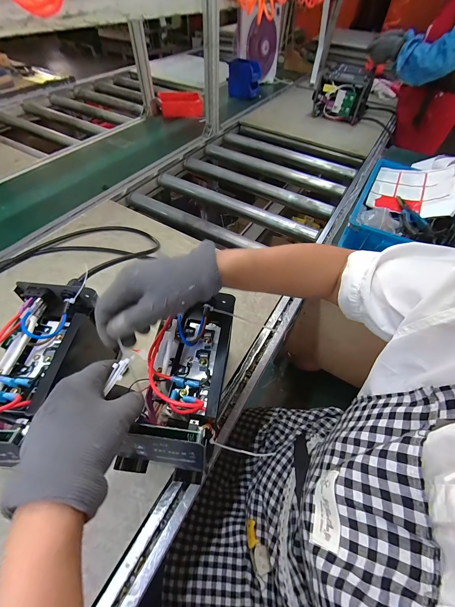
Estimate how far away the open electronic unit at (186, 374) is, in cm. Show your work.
Opposite edges: (227, 294), (178, 479)
Physical span ≈ 23.9 cm
Span in the image = √((227 - 178)² + (479 - 294)²) = 191 px
Focal length ≈ 250 px
Distance = focal length · physical span / span in the image = 250 · 23.9 / 191 = 31.3 cm
